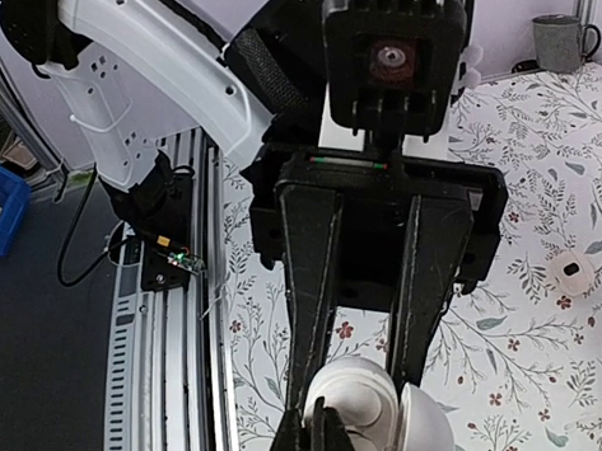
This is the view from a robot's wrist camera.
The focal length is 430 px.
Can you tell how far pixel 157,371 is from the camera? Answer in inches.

18.9

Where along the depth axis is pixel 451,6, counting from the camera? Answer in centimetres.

8.8

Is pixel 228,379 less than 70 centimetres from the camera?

yes

